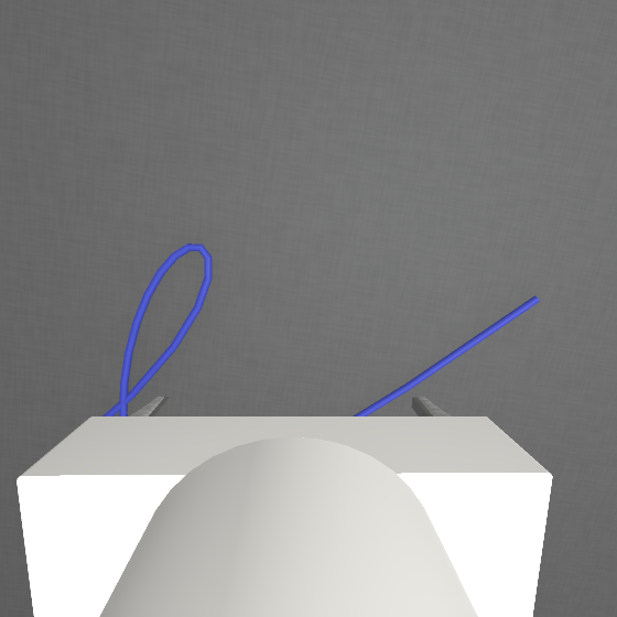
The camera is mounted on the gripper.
(1) Work out how far point (228, 270) is from the camera's viewpoint. Round it. Tell me briefly.
Solution: 26 cm or so.
(2) the depth at point (578, 194)? Round it. Tell me briefly.
Solution: About 25 cm from the camera.
(3) Work out how far point (33, 33) is from the camera's viewpoint. Round it. Tell me briefly.
Solution: 23 cm, roughly.
(4) Could you check if point (38, 415) is closer to the camera than 60 cm? Return a boolean.
Solution: true
(5) What distance separates point (201, 341) from the camera? Round it. Tell me briefly.
Solution: Roughly 27 cm from the viewpoint.
